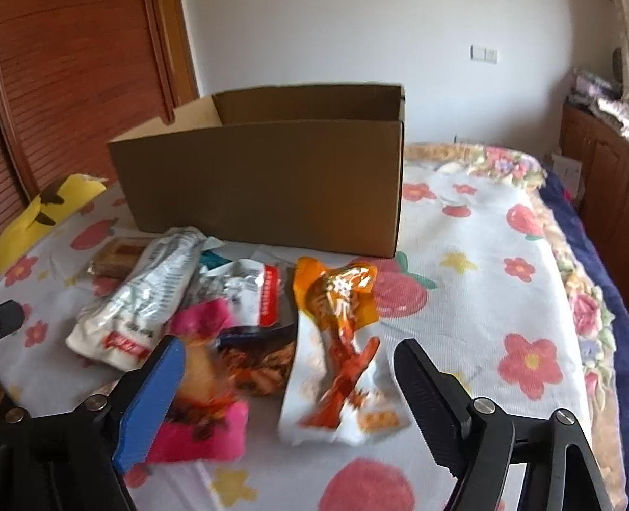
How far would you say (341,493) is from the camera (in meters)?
0.127

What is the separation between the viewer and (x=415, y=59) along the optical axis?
5.065ft

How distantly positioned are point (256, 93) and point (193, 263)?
0.308 m

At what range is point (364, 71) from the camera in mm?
1680

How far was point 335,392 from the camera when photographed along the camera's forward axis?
0.164 meters

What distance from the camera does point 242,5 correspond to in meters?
1.533

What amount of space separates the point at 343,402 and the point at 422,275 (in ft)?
0.454

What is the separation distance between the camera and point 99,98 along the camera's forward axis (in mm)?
746

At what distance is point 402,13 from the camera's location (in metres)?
1.372

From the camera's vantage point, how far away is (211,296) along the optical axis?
8.48 inches

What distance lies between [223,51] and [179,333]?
223.2 cm

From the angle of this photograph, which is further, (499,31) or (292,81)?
(292,81)

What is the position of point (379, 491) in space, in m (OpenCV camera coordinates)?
(0.037, 0.121, 0.126)

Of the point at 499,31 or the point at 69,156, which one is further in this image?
the point at 499,31

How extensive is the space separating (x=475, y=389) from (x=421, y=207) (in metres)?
0.224

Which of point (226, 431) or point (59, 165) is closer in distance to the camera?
point (226, 431)

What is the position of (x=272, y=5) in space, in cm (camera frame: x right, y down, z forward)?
(-23.0, -158.1, 151.3)

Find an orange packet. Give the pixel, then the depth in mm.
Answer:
(339,350), 183 mm

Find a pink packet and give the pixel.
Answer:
(201, 432)
